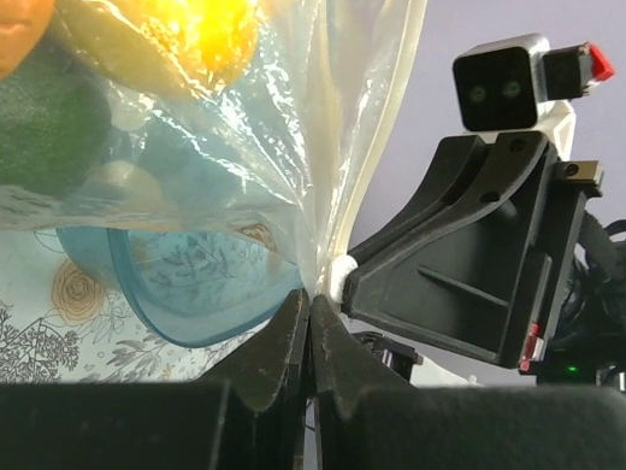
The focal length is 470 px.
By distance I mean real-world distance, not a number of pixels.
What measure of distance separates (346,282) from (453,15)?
2.077 ft

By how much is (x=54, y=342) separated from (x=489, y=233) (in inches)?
9.05

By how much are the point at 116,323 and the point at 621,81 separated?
2.171 feet

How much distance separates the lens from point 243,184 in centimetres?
16.4

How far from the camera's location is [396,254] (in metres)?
0.16

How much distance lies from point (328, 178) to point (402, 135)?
59.2 centimetres

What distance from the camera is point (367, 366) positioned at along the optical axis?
86mm

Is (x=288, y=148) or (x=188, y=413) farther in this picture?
(x=288, y=148)

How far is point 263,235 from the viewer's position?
0.538 feet

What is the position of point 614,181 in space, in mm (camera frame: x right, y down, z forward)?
(407, -72, 632)

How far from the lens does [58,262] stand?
0.25 meters

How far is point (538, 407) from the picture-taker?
3.2 centimetres

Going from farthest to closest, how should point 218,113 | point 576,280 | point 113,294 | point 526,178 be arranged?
point 113,294
point 576,280
point 526,178
point 218,113

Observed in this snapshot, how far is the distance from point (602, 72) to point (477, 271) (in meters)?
0.12

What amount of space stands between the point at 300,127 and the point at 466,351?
10.5 centimetres

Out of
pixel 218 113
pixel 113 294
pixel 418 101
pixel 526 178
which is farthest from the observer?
pixel 418 101

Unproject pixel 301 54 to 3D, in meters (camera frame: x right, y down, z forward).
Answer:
(-0.004, -0.064, 0.169)

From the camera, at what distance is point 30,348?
24.0cm

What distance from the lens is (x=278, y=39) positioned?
16.7cm

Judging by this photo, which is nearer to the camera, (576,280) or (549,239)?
(549,239)

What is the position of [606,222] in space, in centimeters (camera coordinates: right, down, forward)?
(40.2, -1.7, 64.2)

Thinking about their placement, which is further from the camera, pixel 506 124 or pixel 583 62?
pixel 506 124

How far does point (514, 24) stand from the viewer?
641mm
